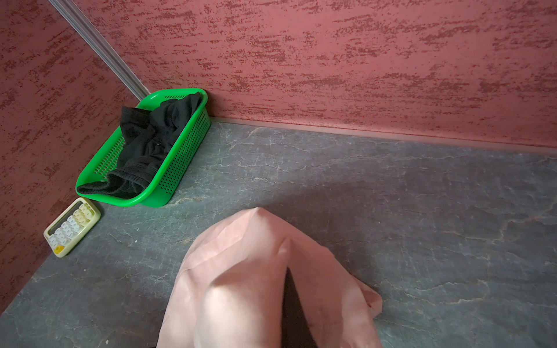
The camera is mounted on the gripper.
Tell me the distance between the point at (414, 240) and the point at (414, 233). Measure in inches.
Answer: 0.5 in.
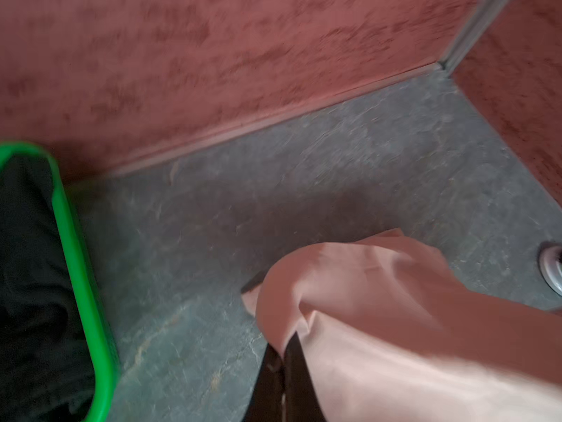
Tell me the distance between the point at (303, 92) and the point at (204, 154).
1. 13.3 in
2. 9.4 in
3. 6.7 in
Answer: 2
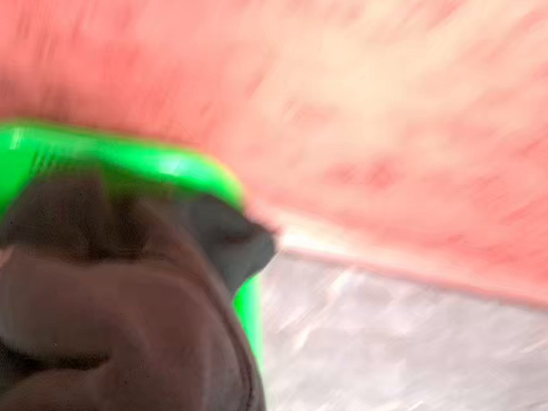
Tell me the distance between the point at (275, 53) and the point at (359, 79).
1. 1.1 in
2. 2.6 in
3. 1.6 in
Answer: 2
